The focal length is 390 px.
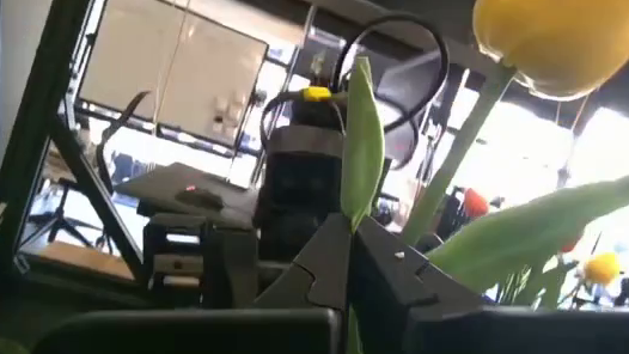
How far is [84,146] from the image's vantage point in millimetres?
513

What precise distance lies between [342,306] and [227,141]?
3.24m

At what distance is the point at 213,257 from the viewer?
21.3 centimetres

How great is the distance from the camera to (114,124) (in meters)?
2.96

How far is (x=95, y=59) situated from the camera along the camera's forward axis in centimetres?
295.8

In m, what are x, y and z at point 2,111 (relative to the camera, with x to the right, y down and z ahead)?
(-2.176, -0.455, 2.670)

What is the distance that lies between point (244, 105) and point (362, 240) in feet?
10.47

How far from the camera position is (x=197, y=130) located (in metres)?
3.17

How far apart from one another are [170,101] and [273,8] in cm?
114.5

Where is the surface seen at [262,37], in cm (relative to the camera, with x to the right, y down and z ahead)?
(-43.8, -117.5, 323.2)

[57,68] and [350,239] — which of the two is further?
[57,68]

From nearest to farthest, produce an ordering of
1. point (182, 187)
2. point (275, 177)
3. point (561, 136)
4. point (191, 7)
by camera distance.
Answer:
point (275, 177) < point (182, 187) < point (191, 7) < point (561, 136)

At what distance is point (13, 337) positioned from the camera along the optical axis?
0.43m

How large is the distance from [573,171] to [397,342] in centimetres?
470.9

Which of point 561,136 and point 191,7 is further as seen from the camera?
point 561,136

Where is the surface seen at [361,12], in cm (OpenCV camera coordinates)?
(40.5, -141.1, 327.7)

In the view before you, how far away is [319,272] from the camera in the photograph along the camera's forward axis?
7.1 centimetres

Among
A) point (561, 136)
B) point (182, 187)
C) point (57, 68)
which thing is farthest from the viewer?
point (561, 136)

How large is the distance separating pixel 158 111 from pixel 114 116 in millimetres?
326

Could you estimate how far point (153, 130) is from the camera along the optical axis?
311.1 centimetres

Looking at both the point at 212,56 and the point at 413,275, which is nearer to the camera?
the point at 413,275

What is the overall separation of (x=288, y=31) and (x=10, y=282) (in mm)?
3087

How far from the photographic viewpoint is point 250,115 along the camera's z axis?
319.6cm
